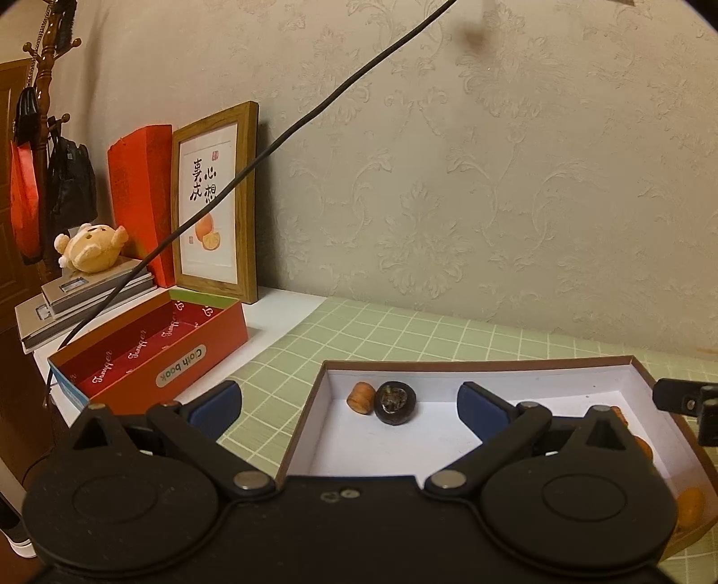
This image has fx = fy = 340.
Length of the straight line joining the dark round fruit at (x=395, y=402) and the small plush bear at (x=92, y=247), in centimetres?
Roughly 69.8 cm in a straight line.
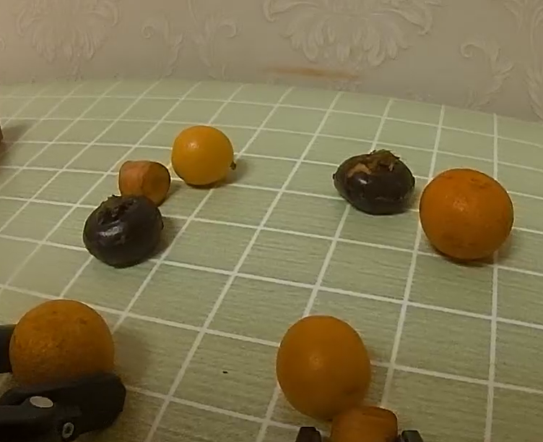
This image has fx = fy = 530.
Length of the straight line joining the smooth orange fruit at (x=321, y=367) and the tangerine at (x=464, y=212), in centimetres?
Roughly 10.0 cm in a straight line.
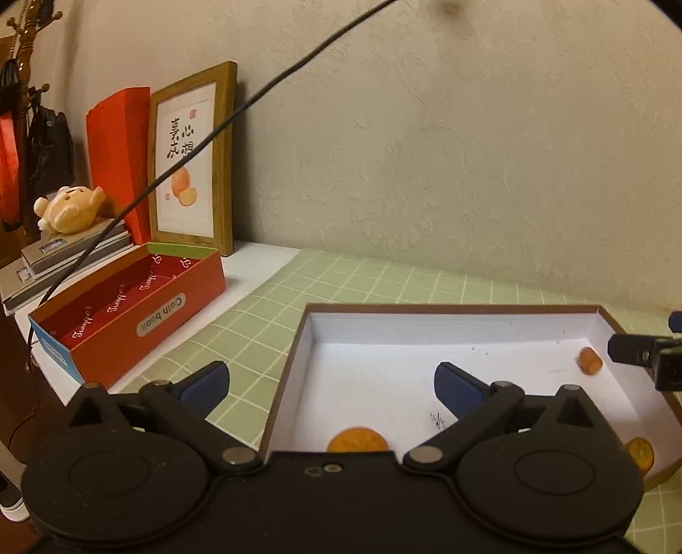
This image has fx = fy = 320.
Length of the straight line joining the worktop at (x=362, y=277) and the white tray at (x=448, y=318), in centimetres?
Roughly 16.1 cm in a straight line.
